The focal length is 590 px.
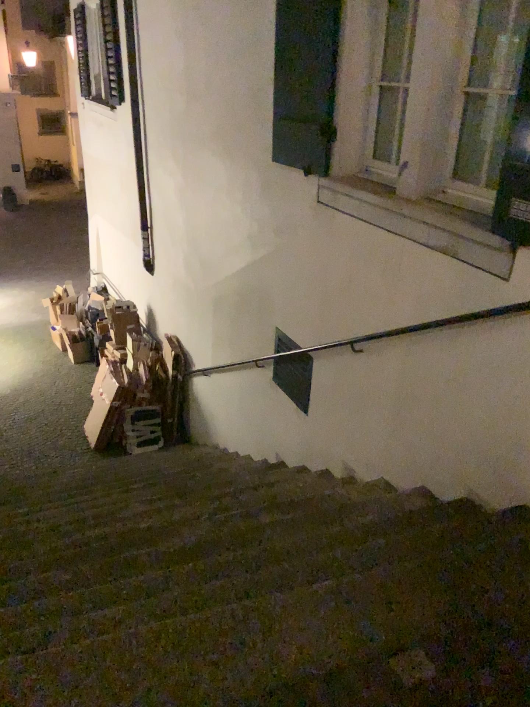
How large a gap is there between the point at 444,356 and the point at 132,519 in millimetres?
1927

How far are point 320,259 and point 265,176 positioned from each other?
0.98 m

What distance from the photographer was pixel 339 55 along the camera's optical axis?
3217 millimetres

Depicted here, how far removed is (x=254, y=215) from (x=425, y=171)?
191 cm

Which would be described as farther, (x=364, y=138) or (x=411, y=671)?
(x=364, y=138)

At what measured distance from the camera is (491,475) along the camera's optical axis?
2586 millimetres

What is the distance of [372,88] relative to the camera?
10.6ft

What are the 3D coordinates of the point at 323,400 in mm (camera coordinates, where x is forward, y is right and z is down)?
(3969, 400, 370)

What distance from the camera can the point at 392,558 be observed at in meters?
2.08

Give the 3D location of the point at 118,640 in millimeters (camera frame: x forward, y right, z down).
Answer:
(1616, -400, 813)

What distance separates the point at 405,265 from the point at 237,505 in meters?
1.61

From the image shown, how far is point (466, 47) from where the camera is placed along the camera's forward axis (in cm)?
262

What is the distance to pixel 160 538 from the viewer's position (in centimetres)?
279

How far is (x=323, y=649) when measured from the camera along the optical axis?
1.57 metres

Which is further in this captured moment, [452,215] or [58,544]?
[58,544]

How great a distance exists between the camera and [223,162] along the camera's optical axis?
478 centimetres

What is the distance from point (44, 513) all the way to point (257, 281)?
2.27 meters

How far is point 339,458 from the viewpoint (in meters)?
3.84

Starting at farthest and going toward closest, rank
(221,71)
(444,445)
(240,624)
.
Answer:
1. (221,71)
2. (444,445)
3. (240,624)

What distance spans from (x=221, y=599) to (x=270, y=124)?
10.5ft

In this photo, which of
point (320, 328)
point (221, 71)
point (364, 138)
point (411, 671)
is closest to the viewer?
point (411, 671)

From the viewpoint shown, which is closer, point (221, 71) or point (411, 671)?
point (411, 671)

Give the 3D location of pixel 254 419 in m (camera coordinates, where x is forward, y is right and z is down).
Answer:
(4.97, -0.08, 0.63)
